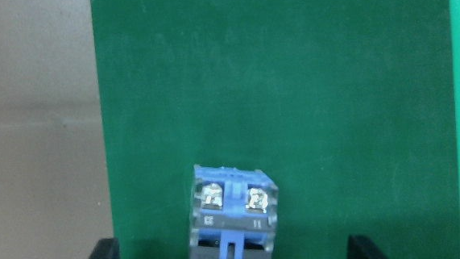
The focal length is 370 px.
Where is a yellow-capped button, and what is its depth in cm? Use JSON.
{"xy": [234, 227], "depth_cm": 13.8}
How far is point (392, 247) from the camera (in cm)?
15.9
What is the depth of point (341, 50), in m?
0.154
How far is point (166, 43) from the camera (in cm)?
15.4
